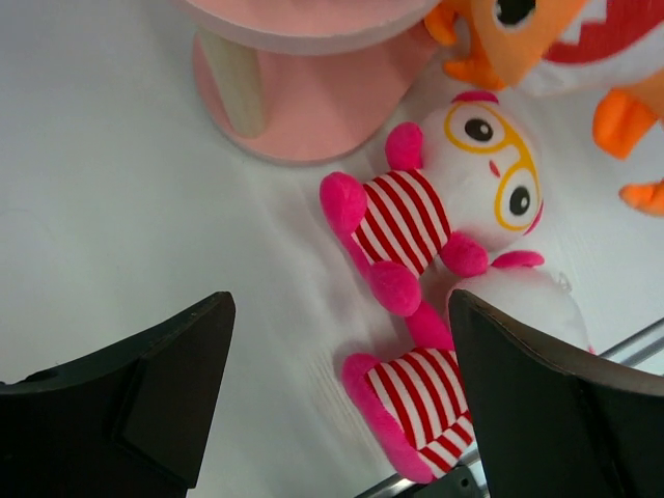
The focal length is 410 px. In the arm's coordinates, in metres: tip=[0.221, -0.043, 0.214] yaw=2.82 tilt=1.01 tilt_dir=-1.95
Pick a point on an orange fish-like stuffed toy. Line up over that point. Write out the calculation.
Orange fish-like stuffed toy: at (545, 47)
Going straight down, the gripper lands at: (320, 303)
Gap right in the picture ≈ 0.105 m
Gap up in the picture ≈ 0.127 m
Picture right, in the arm's axes = (cos(yaw), sin(yaw)) = (cos(2.82), sin(2.82)) = (-0.949, 0.316)
Picture up, in the arm's axes = (-sin(yaw), cos(yaw)) = (-0.316, -0.949)
Move = gap right × picture right + gap up × picture up = 0.105 × (-0.949, 0.316) + 0.127 × (-0.316, -0.949) = (-0.140, -0.087) m
Goal = tip + move = (0.221, -0.043) + (-0.140, -0.087) = (0.081, -0.130) m
Distance to move = √((-0.140)² + (-0.087)²) = 0.165 m
Lined up already (within 0.02 m)? 0.165 ≥ 0.02, so no
